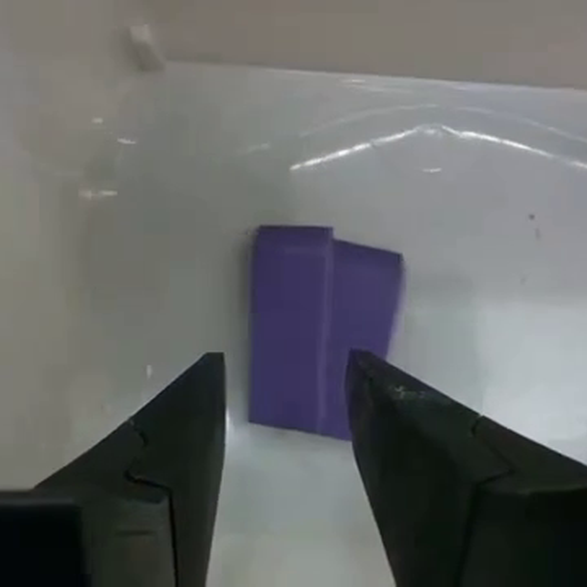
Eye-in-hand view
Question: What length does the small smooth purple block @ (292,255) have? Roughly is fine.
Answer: About 2 inches.

